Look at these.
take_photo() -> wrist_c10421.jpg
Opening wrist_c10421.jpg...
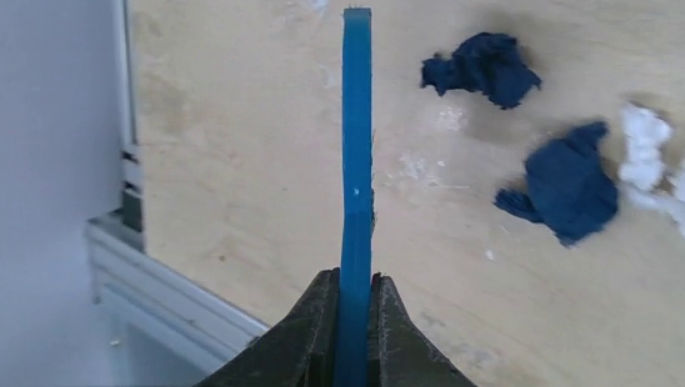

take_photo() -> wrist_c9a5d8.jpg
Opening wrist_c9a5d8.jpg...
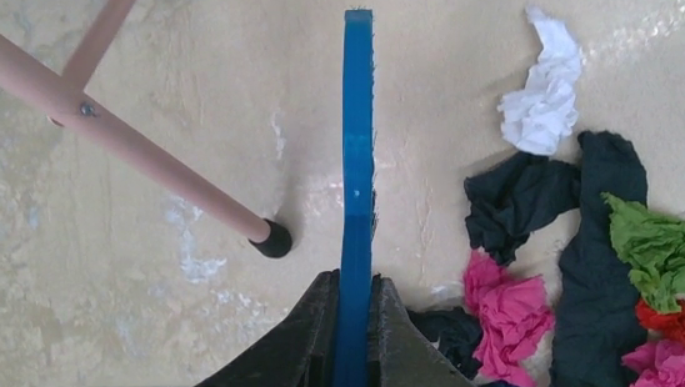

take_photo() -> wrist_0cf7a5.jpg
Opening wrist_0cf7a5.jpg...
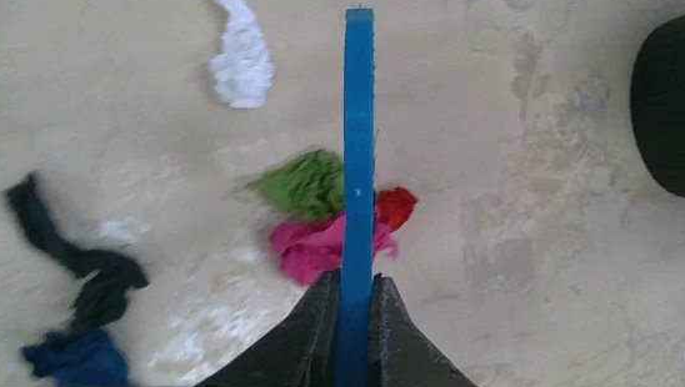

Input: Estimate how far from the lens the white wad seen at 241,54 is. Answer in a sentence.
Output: Seen from the camera, the white wad seen at 241,54 lies at a depth of 0.324 m.
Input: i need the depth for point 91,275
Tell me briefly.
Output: The distance between the lens and point 91,275 is 0.289 m.
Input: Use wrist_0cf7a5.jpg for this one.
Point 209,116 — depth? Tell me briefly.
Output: Point 209,116 is at a depth of 0.324 m.
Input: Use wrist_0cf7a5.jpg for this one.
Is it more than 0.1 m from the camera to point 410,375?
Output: no
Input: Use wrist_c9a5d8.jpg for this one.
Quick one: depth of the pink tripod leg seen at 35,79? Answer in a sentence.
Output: From where the picture was taken, the pink tripod leg seen at 35,79 is about 0.176 m away.
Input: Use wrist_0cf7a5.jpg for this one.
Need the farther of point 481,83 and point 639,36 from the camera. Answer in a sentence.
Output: Comparing point 481,83 with point 639,36, the object at greater depth is point 639,36.
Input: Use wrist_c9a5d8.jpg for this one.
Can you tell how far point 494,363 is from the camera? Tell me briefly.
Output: The distance between the lens and point 494,363 is 0.284 m.
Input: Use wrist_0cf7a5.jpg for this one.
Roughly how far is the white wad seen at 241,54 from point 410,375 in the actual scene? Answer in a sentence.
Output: In the real scene, the white wad seen at 241,54 and point 410,375 are separated by 0.276 m, point to point.
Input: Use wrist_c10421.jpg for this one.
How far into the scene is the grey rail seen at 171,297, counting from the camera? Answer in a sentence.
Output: The camera is separated from the grey rail seen at 171,297 by 0.478 m.
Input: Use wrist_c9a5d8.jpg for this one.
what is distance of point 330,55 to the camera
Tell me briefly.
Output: The z-distance from the camera to point 330,55 is 0.300 m.
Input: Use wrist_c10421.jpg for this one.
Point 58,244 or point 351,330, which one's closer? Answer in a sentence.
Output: In the comparison between point 351,330 and point 58,244, the closer to the camera is point 351,330.
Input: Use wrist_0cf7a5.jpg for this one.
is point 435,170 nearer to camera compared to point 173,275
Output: no
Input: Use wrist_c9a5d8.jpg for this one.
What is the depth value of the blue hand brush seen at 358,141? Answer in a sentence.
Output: The blue hand brush seen at 358,141 appears at a camera distance of 0.142 m.
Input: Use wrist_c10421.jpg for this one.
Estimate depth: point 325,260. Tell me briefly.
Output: The distance between the lens and point 325,260 is 0.367 m.
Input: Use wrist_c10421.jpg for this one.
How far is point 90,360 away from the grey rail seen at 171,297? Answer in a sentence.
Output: The segment joining point 90,360 and the grey rail seen at 171,297 has a length of 0.164 m.
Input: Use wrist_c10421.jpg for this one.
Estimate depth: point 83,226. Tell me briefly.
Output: Measured from the camera, point 83,226 is 0.499 m away.
